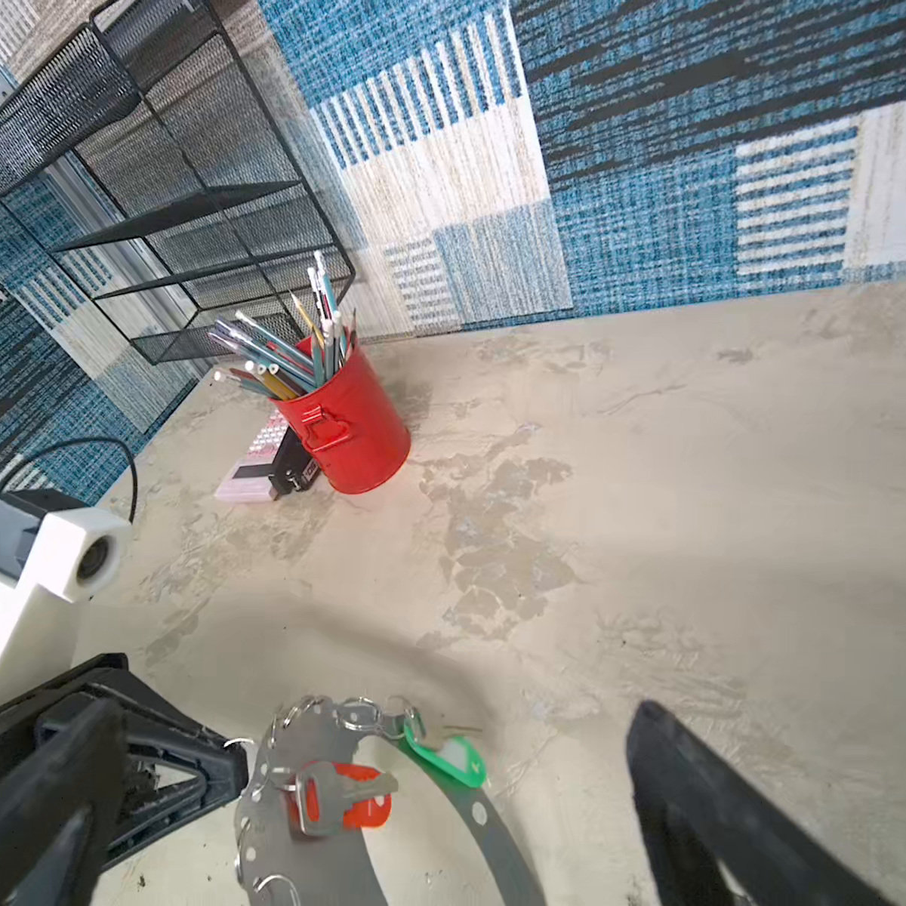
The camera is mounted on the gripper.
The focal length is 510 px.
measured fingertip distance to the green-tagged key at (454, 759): 20.9cm
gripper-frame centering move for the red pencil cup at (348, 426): 2.0cm left; 8.8cm down
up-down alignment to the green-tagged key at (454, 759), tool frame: 17.3cm down
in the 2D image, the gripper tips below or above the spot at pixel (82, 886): above
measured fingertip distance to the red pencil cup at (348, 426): 33.6cm
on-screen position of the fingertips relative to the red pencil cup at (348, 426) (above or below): below
